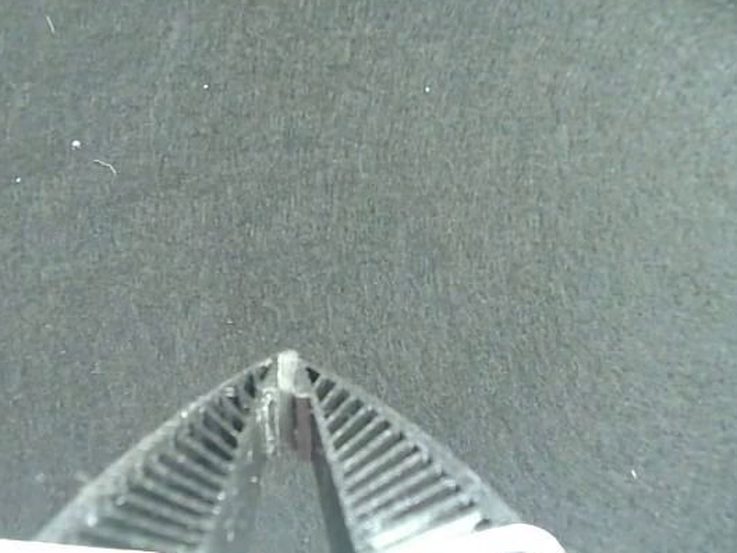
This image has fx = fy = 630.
the surface at (42, 241) camera distance:
8.3 in
distance from the surface at (305, 351) to the surface at (684, 482):
4.0 in
depth at the surface at (672, 382):
6.5 in
the surface at (279, 181) depth value:
7.8 in
